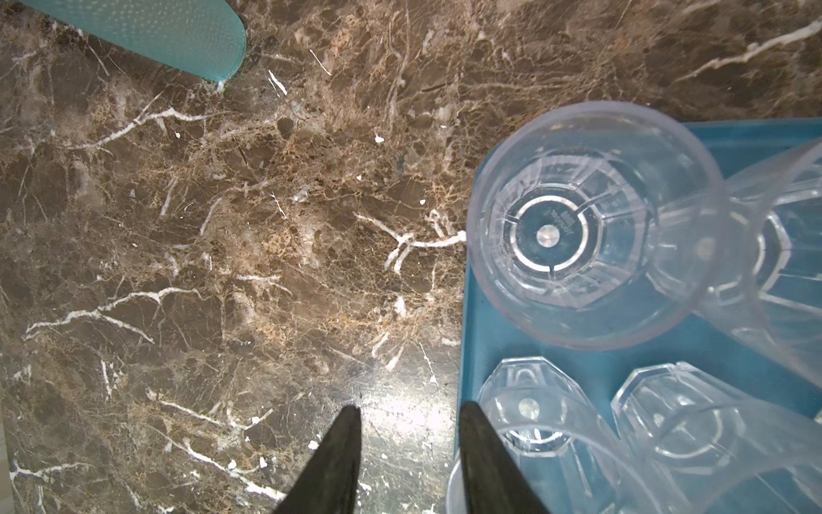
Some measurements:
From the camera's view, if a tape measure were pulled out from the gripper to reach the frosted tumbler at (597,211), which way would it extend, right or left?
right
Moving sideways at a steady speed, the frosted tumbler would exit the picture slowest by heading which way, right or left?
left
